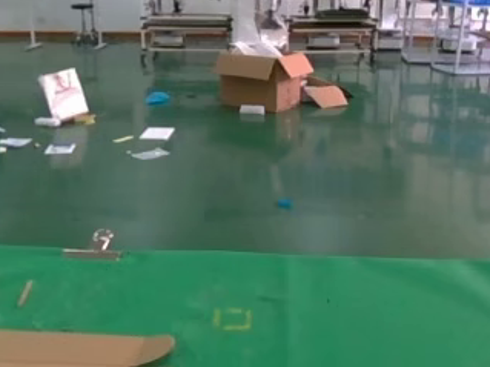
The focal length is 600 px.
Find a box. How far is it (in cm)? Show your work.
Position in the image: (251, 79)
Edge pixels: (220, 81), (299, 83)
Size in pixels = √((299 - 220)² + (83 - 81)²) = 79 px
Physical size ≈ 59.2 cm
Depth = focal length · physical size / size in pixels = 600 · 59.2 / 79 = 449.6 cm
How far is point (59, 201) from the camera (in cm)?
291.4
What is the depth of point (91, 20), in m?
7.43
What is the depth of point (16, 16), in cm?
739.9
